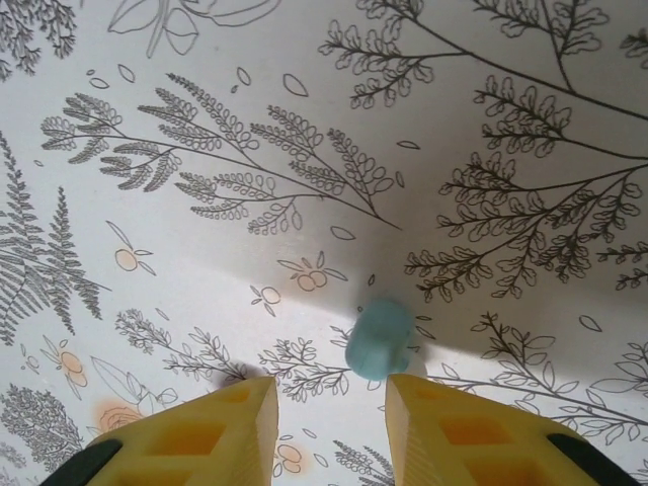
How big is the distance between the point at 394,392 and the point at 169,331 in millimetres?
85

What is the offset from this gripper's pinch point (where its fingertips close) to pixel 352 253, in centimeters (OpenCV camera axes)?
(0.5, -3.3, 0.9)

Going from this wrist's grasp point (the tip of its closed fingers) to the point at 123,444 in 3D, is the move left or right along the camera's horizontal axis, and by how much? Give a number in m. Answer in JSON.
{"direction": "left", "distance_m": 0.034}

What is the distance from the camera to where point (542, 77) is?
0.247 feet

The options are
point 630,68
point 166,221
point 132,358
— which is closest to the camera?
point 630,68

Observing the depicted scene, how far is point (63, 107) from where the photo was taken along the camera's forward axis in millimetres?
114

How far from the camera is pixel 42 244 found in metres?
0.14

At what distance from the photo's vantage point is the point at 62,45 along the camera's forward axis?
10.6cm

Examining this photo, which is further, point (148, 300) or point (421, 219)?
point (148, 300)

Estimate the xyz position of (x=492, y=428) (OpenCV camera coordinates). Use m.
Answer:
(0.030, 0.033, 0.070)

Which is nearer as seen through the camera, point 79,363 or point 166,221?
point 166,221

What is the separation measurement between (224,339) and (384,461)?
0.213ft

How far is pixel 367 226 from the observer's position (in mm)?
98

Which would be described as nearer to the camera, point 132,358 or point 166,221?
point 166,221

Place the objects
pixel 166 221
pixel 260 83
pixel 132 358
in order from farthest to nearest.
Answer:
pixel 132 358 → pixel 166 221 → pixel 260 83

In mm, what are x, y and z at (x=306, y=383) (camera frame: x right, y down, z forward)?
(-7, 44, 124)

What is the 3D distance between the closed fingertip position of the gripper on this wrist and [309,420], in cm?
4.4

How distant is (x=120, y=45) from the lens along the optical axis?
0.330ft

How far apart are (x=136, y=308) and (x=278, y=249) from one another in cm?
6.3

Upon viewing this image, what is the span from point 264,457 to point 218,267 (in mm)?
57

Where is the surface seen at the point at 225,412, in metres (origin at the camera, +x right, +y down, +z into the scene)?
(-0.019, 0.031, 0.073)

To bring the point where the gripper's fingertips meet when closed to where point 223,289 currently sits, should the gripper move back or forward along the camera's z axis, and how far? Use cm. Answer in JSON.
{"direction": "forward", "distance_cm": 2.7}

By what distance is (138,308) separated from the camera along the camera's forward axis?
136 millimetres

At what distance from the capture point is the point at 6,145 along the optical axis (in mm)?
127

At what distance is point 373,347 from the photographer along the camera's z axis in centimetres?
9.8

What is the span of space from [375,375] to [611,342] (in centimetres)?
5.5

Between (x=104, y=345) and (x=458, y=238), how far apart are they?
136 millimetres
